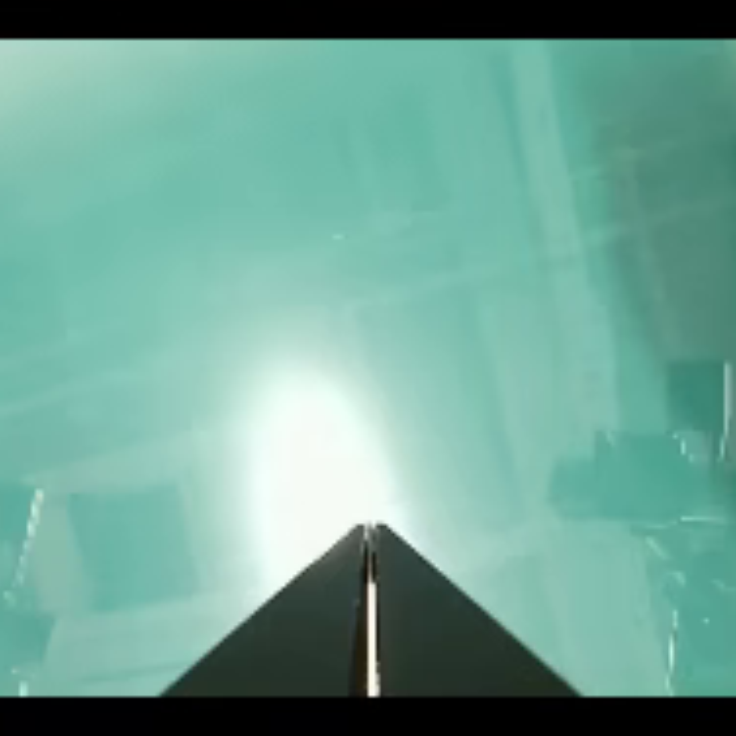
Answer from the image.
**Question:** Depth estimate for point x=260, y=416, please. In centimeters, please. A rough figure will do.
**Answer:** Approx. 40 cm

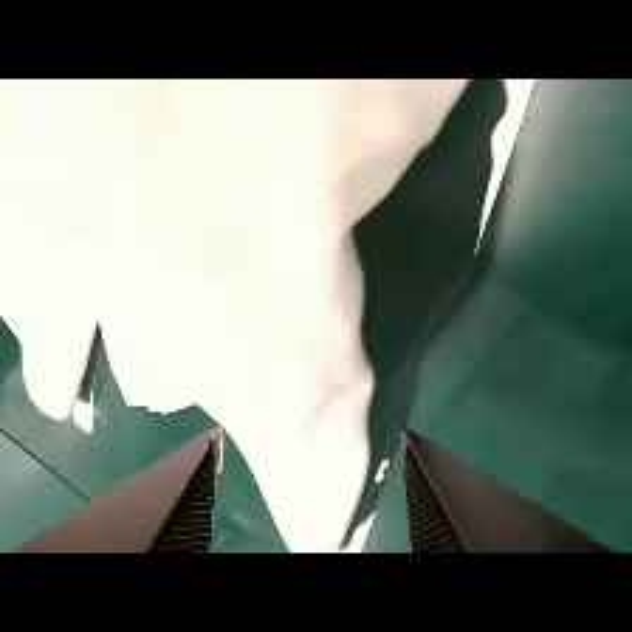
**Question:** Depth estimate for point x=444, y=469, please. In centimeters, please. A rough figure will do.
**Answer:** Approx. 14 cm

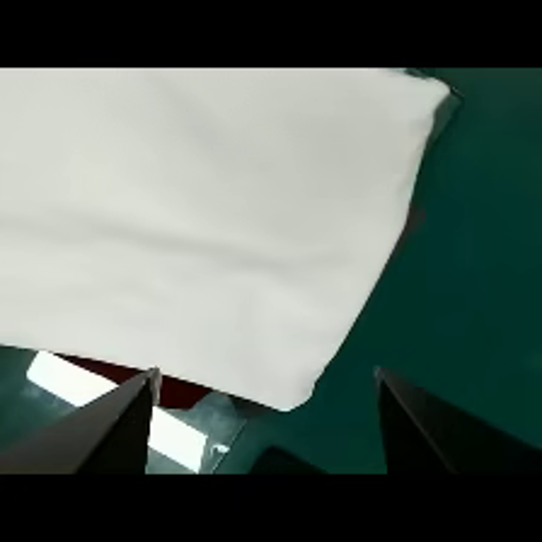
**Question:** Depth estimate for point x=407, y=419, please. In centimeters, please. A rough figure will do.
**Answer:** Approx. 15 cm

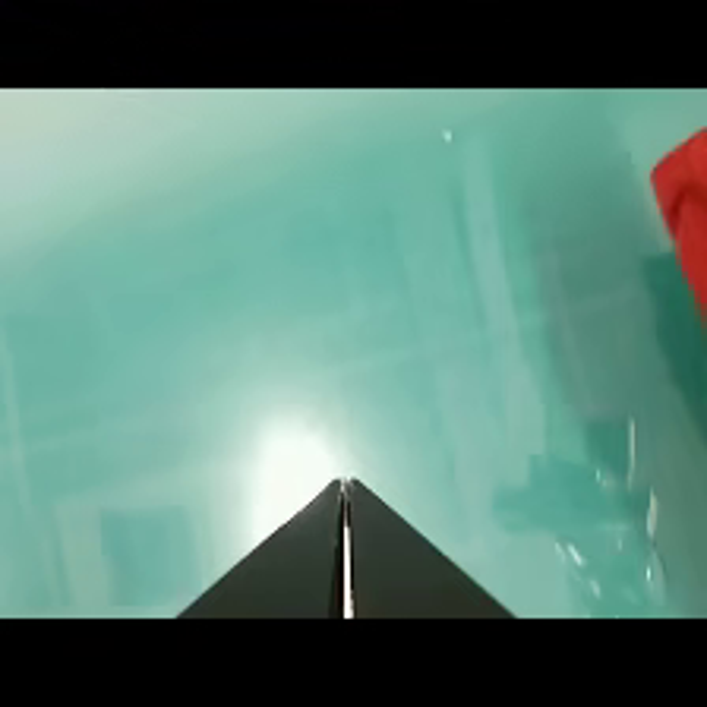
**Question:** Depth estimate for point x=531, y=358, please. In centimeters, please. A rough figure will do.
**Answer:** Approx. 37 cm

